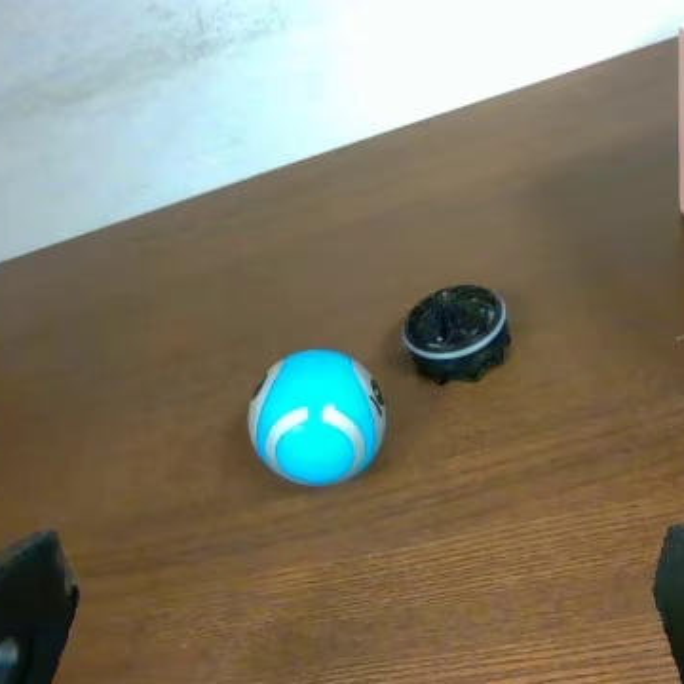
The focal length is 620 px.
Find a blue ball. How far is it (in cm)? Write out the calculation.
Position in the image: (316, 418)
Edges: (249, 418), (384, 418)
Apparent size = 384 - 249 = 135 px
True size ≈ 5.7 cm
Distance = focal length * true size / apparent size = 620 * 5.7 / 135 = 26.2 cm
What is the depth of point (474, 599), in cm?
22.3
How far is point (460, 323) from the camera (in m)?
0.306
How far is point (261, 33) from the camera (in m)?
0.520
